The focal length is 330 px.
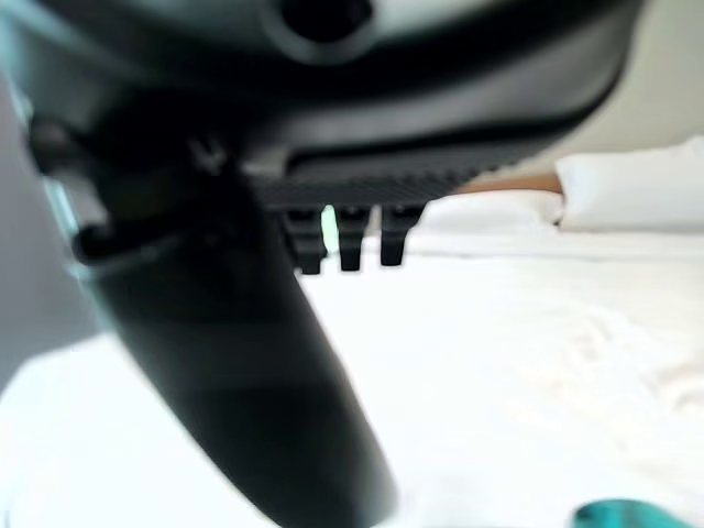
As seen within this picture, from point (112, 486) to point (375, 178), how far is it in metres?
0.517

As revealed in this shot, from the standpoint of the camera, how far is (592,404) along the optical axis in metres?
0.436

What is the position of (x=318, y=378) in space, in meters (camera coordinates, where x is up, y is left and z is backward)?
(-0.023, 0.007, -0.075)

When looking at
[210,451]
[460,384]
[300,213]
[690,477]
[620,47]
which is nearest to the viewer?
[620,47]

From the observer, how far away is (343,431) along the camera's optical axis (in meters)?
0.082

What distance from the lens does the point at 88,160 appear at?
53 millimetres

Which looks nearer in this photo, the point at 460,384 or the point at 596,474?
the point at 596,474

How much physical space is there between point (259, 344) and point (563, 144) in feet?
4.804

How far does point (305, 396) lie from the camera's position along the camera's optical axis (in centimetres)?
7.4

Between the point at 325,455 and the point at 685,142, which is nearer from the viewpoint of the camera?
the point at 325,455

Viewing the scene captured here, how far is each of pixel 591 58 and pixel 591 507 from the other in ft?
1.214

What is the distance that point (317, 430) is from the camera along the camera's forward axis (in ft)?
0.256

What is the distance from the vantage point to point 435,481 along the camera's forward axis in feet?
1.170

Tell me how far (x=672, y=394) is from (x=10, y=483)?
2.994 feet

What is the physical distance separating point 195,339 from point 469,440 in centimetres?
42.6

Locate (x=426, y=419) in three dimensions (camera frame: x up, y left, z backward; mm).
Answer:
(-194, -101, -445)

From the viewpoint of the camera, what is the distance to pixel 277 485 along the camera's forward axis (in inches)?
3.14

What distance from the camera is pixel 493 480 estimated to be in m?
0.350

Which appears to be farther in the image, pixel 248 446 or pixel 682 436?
pixel 682 436

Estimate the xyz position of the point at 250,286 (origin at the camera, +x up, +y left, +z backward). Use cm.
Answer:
(-0.2, 2.0, -6.5)

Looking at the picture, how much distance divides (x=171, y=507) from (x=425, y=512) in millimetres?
269

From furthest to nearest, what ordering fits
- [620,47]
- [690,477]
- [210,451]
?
1. [690,477]
2. [210,451]
3. [620,47]

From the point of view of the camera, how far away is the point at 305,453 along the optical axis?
0.079 meters
